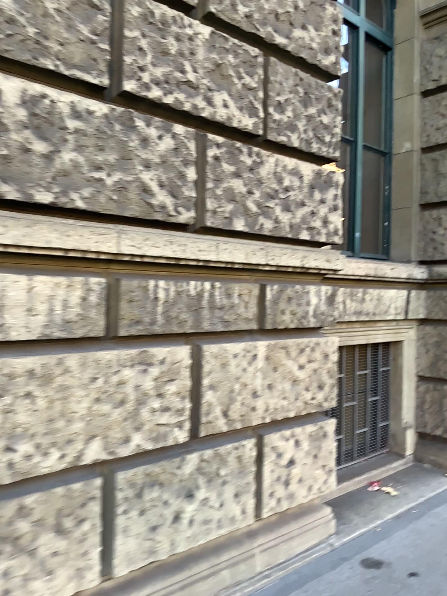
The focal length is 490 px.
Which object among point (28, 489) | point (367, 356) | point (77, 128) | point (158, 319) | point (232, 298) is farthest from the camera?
point (367, 356)

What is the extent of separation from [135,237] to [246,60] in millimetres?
1187

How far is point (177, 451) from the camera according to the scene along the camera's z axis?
231 cm

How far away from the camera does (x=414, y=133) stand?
14.5 ft

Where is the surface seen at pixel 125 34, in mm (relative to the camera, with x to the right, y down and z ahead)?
(-411, -1090, 2102)

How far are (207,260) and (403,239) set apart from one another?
104 inches

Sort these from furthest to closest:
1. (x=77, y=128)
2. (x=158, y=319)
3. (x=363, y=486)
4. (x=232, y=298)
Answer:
(x=363, y=486), (x=232, y=298), (x=158, y=319), (x=77, y=128)

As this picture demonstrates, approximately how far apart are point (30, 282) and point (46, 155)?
0.48 meters

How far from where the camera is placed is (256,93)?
2621 mm

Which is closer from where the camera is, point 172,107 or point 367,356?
point 172,107

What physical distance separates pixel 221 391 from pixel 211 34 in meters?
1.75

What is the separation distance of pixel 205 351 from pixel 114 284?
59cm

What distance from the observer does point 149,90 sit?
7.13 ft

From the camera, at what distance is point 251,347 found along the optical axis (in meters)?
2.61

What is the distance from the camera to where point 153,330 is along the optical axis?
7.25 feet

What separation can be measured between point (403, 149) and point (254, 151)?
94.5 inches

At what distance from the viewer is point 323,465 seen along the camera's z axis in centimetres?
303

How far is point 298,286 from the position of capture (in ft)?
9.50

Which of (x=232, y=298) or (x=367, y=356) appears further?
(x=367, y=356)

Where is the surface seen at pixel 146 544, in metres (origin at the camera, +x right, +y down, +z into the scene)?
(-0.34, 1.13, 2.20)

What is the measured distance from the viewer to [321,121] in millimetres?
2953

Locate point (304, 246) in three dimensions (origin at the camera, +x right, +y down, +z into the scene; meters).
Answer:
(0.48, -0.26, 2.87)

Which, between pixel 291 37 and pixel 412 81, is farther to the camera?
pixel 412 81
